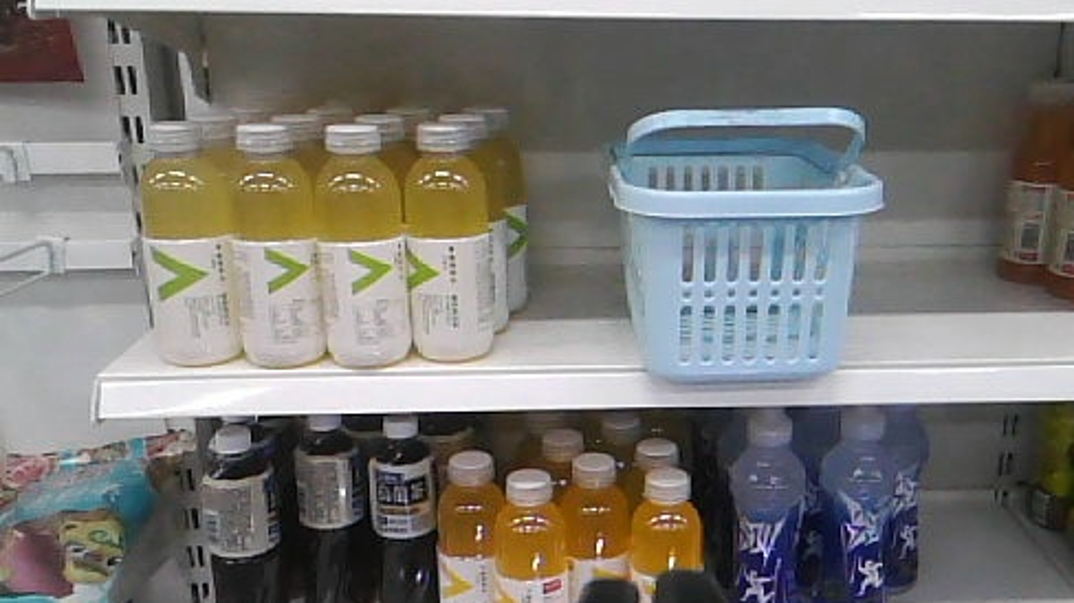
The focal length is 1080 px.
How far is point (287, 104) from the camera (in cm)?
110.6
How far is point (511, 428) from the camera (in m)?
1.052
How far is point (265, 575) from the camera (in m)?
0.958
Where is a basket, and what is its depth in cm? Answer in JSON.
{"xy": [740, 218], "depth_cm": 76.6}
